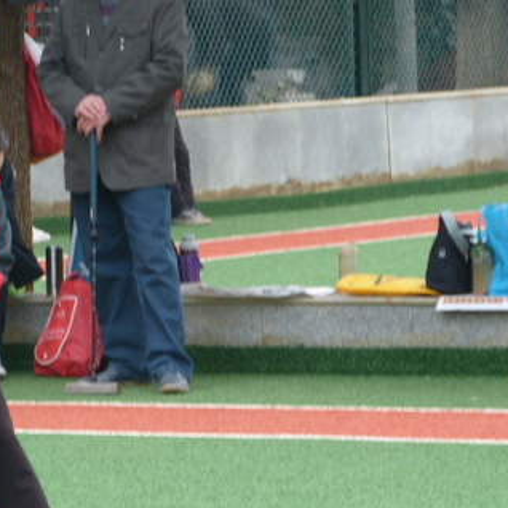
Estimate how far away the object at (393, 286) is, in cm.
2140.0
